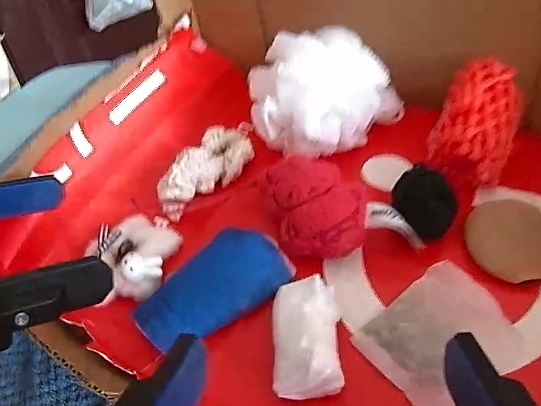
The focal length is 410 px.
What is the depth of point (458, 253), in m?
0.20
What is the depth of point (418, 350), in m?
0.17
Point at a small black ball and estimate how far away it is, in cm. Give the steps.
Pixel: (424, 199)
Edges: (402, 174), (450, 227)
Size in pixels = √((450 − 402)² + (227 − 174)²) = 72 px
Physical size ≈ 3.7 cm
Depth = focal length × physical size / size in pixels = 410 × 3.7 / 72 = 21.1 cm
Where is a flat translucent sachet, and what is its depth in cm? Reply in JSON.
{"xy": [424, 338], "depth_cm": 17.0}
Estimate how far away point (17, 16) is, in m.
0.78
